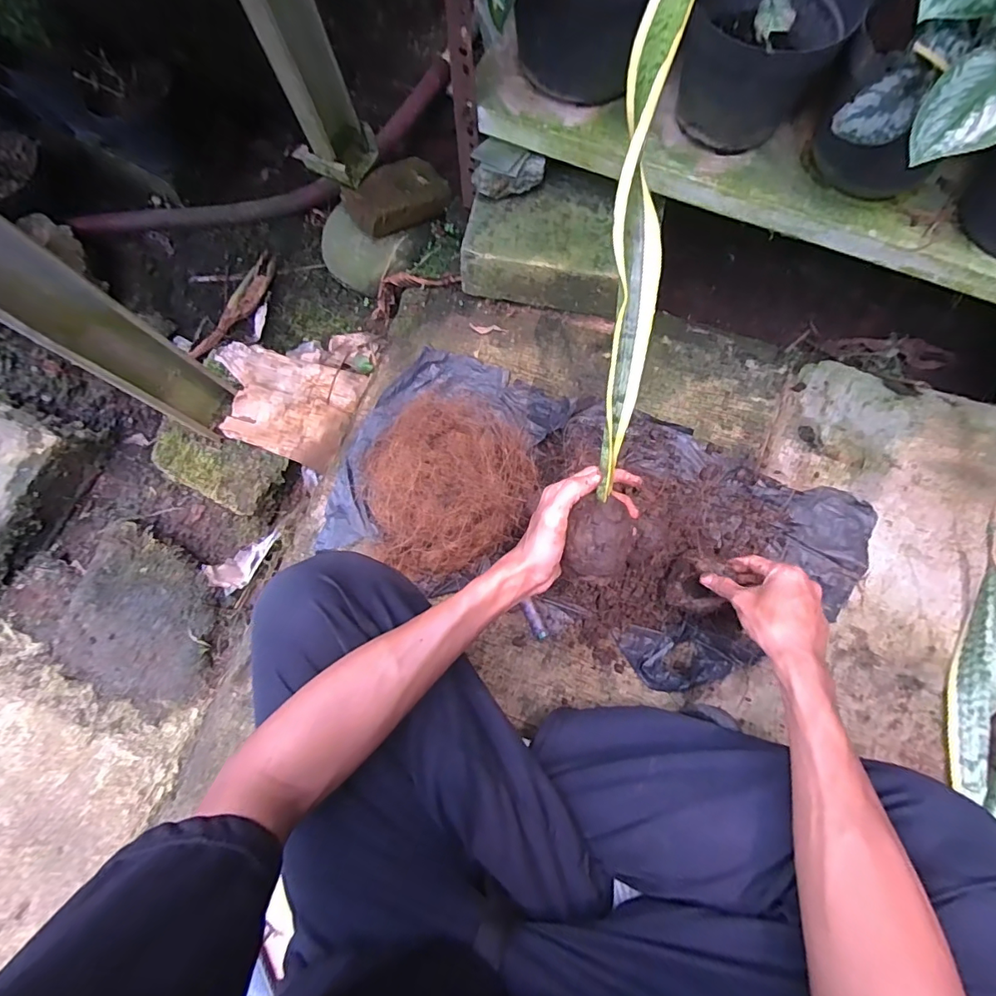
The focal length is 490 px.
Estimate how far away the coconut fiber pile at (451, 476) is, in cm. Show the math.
Edge pixels: (433, 392), (433, 585)
Physical size: about 23.3 cm
Apparent size = 585 - 392 = 193 px
Distance = focal length * physical size / apparent size = 490 * 23.3 / 193 = 59.2 cm
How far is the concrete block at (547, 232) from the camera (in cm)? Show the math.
Edge pixels: (550, 162), (550, 309)
Physical size: about 21.2 cm
Apparent size = 309 - 162 = 147 px
Distance = focal length * physical size / apparent size = 490 * 21.2 / 147 = 70.7 cm
